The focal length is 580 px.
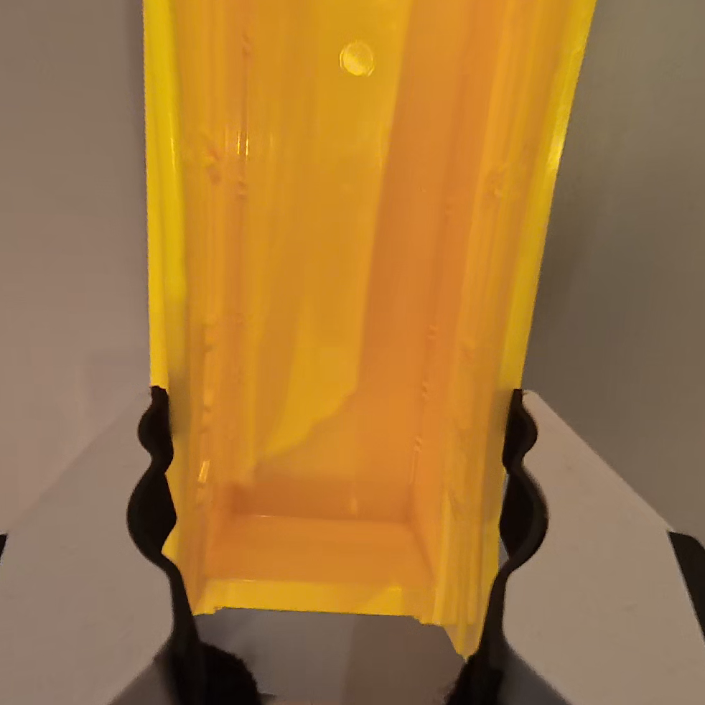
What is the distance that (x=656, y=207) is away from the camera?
1.068 feet

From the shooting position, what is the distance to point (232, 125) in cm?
19.8

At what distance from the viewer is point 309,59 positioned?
225 millimetres

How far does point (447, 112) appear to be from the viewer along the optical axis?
227 mm

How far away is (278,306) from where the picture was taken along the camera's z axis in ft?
0.783

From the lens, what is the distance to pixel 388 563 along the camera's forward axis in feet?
0.680

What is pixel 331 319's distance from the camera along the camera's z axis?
0.791 ft

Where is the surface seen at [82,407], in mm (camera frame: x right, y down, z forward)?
(-160, 36, 339)

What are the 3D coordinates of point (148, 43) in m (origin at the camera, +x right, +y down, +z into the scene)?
(-0.045, -0.065, 0.139)

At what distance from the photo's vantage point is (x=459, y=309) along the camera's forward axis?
196 millimetres

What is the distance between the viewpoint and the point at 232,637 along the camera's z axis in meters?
0.375
